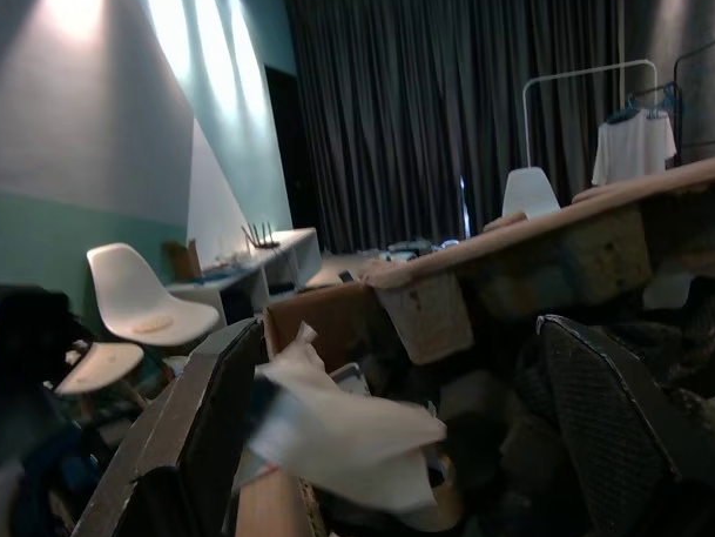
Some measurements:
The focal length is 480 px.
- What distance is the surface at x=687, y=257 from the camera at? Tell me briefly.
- About 239 mm from the camera.
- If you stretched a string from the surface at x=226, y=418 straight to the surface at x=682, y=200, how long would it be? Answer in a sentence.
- My estimate is 240 mm.
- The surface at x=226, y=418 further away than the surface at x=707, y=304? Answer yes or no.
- no
